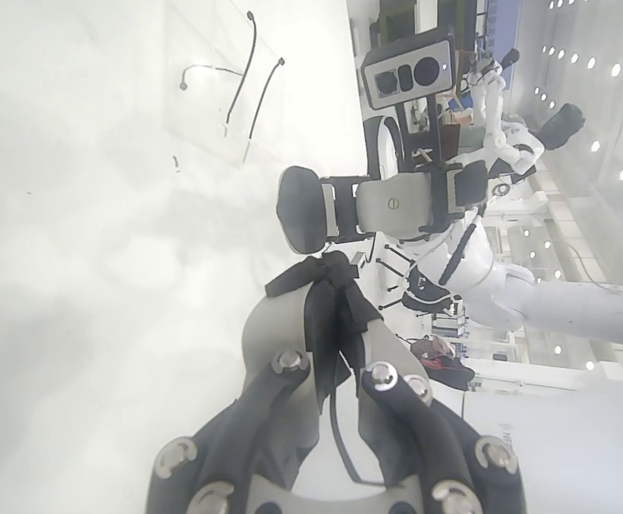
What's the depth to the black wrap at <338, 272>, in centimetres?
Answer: 12.8 cm
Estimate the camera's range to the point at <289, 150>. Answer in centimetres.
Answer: 41.8 cm
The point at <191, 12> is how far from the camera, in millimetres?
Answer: 289 mm
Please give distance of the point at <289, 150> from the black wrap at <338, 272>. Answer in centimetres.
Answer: 32.2 cm
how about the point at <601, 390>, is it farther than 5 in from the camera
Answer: Yes
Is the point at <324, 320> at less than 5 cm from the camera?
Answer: No
